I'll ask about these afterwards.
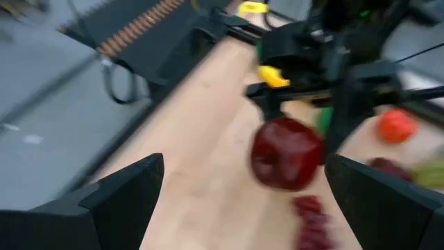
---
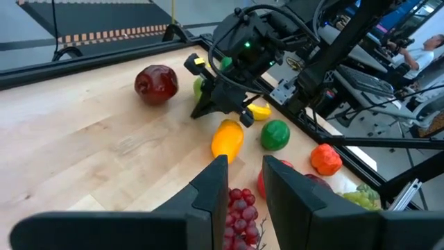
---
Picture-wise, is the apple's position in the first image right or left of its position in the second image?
right
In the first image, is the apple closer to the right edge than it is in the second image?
yes
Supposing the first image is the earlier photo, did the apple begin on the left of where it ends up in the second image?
no
